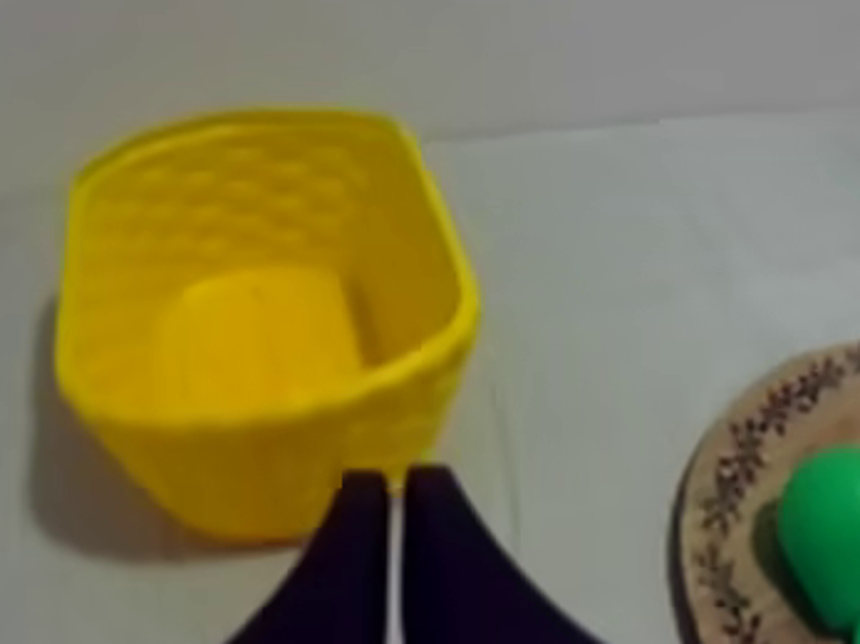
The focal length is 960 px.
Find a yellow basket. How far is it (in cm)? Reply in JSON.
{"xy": [268, 305], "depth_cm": 59.0}
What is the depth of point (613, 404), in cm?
53.4
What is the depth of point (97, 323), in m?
0.485
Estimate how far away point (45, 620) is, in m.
0.441
